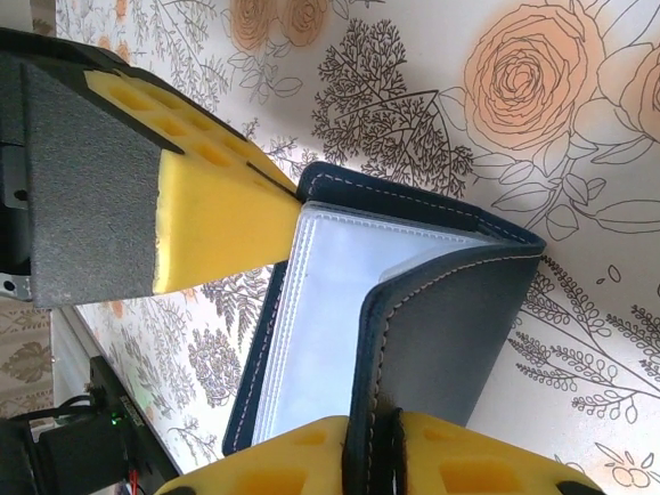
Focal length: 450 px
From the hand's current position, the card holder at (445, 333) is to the right.
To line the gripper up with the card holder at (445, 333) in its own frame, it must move 18 mm up.
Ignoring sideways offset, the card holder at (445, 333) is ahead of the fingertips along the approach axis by 11 mm.
